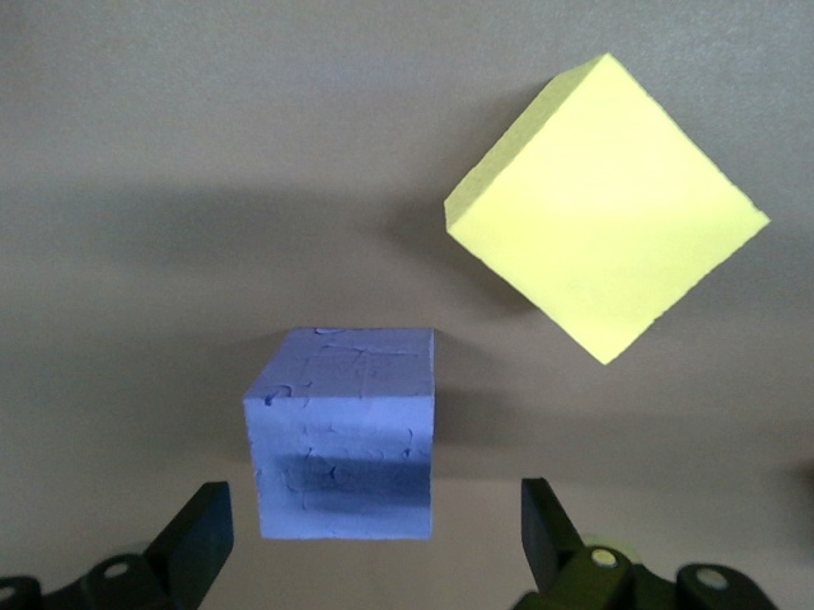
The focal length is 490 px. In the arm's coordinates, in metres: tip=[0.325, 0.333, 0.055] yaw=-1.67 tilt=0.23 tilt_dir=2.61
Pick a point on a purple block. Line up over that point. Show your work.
Purple block: at (344, 432)
Going straight down, the gripper lands at: (377, 486)
Offset right in the image ≈ -0.009 m
Offset up in the image ≈ 0.023 m
Image right, in the arm's axes = (cos(yaw), sin(yaw)) = (cos(-1.67), sin(-1.67)) = (-0.099, -0.995)
Image up, in the arm's axes = (-sin(yaw), cos(yaw)) = (0.995, -0.099)
Move = offset right × image right + offset up × image up = -0.009 × (-0.099, -0.995) + 0.023 × (0.995, -0.099) = (0.024, 0.007) m
Target = tip + move = (0.325, 0.333) + (0.024, 0.007) = (0.349, 0.340) m
Length of the move = √(0.024² + 0.007²) = 0.025 m
Lined up before the move (within 0.02 m)? 0.025 ≥ 0.02, so no
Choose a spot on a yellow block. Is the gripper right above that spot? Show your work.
Yellow block: at (611, 210)
Going straight down, the gripper lands at: (377, 486)
Offset right in the image ≈ 0.065 m
Offset up in the image ≈ 0.091 m
Image right, in the arm's axes = (cos(yaw), sin(yaw)) = (cos(-1.67), sin(-1.67)) = (-0.099, -0.995)
Image up, in the arm's axes = (-sin(yaw), cos(yaw)) = (0.995, -0.099)
Move = offset right × image right + offset up × image up = 0.065 × (-0.099, -0.995) + 0.091 × (0.995, -0.099) = (0.084, -0.074) m
Target = tip + move = (0.325, 0.333) + (0.084, -0.074) = (0.409, 0.259) m
Length of the move = √(0.084² + (-0.074)²) = 0.112 m
Lined up (within 0.02 m)? 0.112 ≥ 0.02, so no
